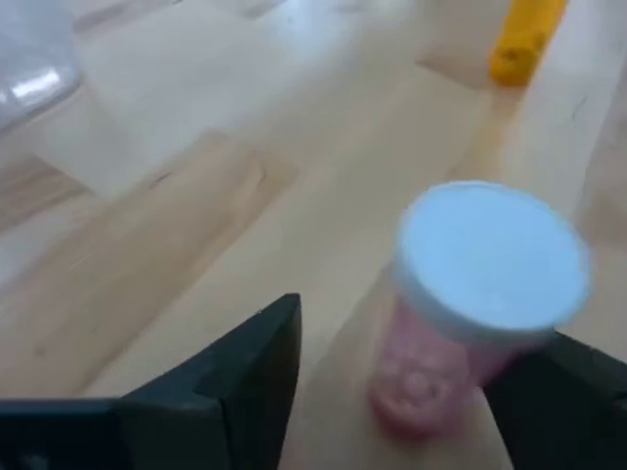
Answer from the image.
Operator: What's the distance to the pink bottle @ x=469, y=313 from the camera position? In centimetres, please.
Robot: ~5.6 centimetres
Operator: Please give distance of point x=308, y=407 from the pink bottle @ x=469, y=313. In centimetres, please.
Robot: ~6.2 centimetres
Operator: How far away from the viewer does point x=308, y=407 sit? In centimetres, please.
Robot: ~10.5 centimetres
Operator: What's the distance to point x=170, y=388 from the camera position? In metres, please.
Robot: ~0.062 metres
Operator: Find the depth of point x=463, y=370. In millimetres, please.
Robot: ~73 millimetres
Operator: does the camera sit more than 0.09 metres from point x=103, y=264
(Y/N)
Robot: Y
